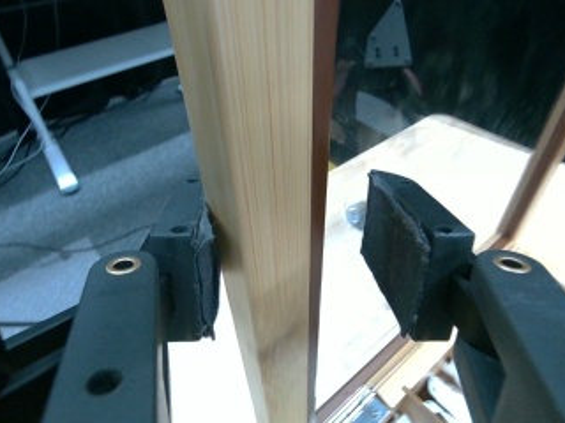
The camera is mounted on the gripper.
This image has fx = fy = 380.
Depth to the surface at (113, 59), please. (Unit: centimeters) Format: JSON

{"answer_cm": 171.6}

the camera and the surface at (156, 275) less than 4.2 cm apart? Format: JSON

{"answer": false}

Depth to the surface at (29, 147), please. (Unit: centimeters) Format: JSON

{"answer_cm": 169.7}

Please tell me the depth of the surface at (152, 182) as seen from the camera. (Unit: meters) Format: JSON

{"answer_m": 1.528}

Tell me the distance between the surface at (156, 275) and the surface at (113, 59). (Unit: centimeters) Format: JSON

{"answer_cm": 194.1}

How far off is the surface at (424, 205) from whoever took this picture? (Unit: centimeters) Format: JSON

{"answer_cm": 8.9}

